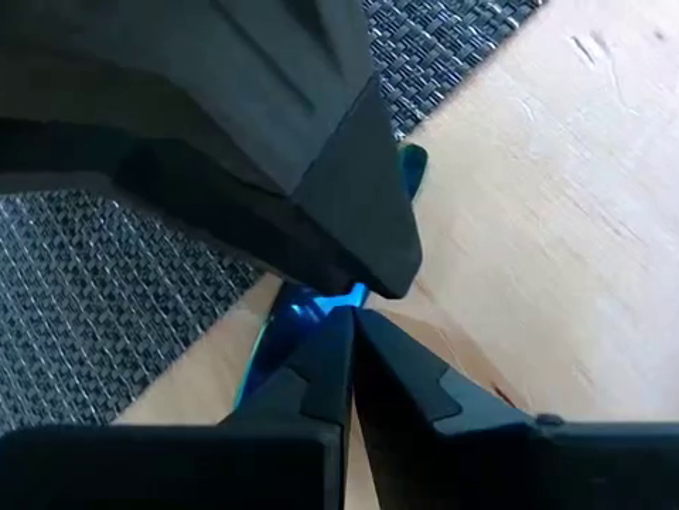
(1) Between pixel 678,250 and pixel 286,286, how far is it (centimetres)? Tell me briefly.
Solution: The straight-line distance between pixel 286,286 and pixel 678,250 is 8.6 cm.
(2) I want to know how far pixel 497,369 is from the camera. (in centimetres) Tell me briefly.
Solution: The image puts pixel 497,369 at a depth of 10.1 cm.
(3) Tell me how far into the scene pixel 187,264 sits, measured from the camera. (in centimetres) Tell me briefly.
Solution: The range from the camera to pixel 187,264 is 12.7 cm.
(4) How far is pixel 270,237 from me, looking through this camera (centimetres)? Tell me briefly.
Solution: The scene depth at pixel 270,237 is 7.9 cm.
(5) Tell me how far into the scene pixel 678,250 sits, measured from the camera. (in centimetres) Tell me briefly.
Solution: The depth of pixel 678,250 is 9.4 cm.
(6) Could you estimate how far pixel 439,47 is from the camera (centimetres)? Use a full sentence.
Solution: The estimated depth of pixel 439,47 from the camera is 11.2 cm.
